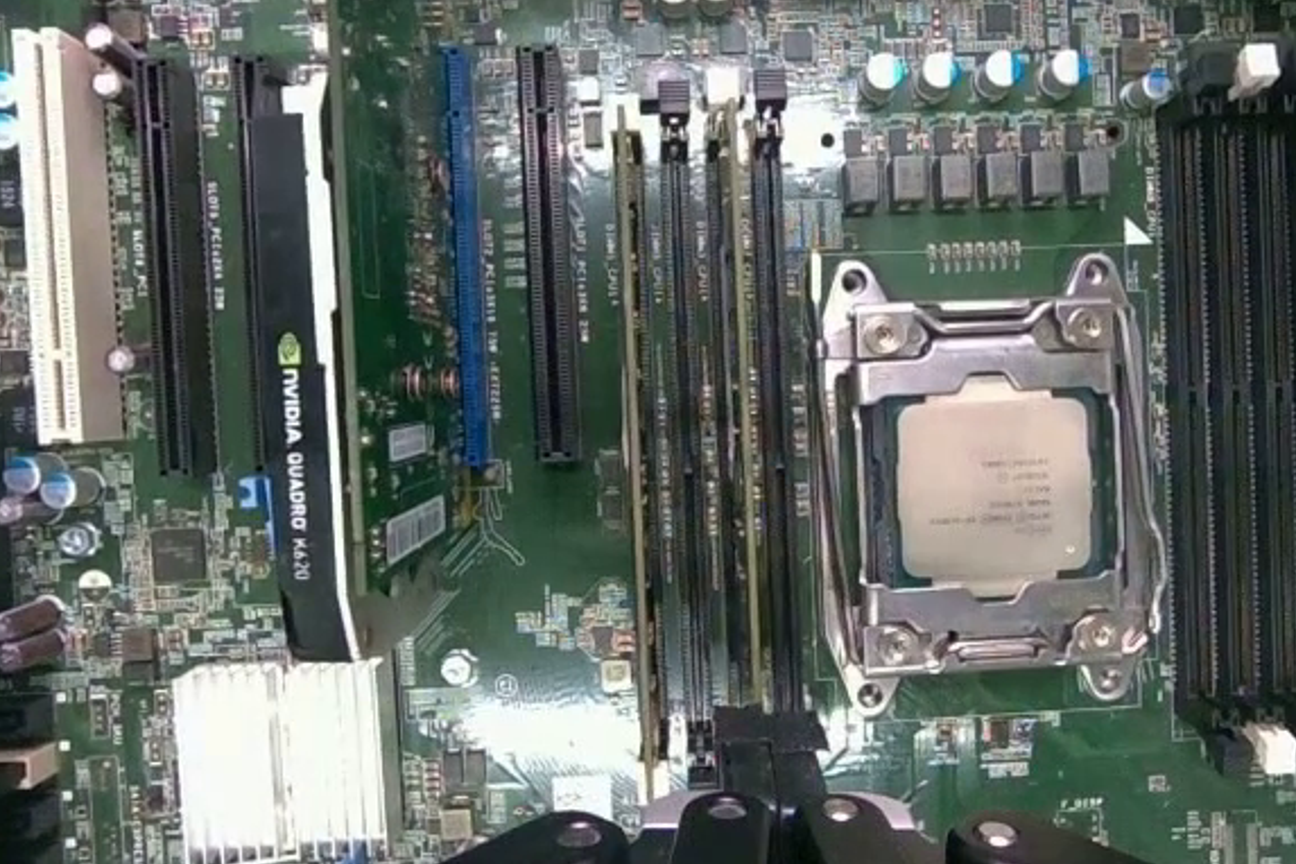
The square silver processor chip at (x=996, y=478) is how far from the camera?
19.7 cm

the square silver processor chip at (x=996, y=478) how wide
4.3 cm

